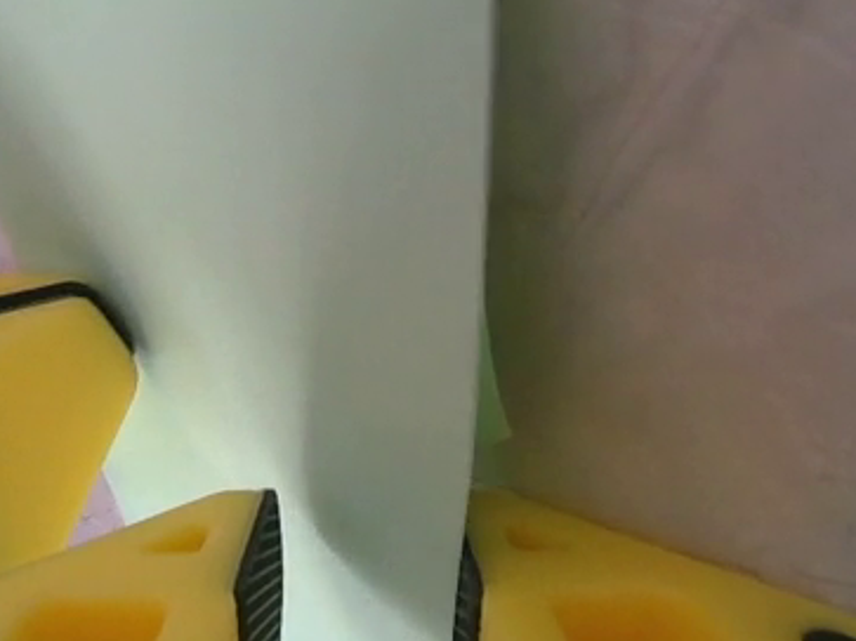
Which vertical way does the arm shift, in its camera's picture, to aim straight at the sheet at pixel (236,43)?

up

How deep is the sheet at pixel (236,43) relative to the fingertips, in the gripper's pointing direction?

around 11 mm

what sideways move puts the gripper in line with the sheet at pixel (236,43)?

left 11 mm

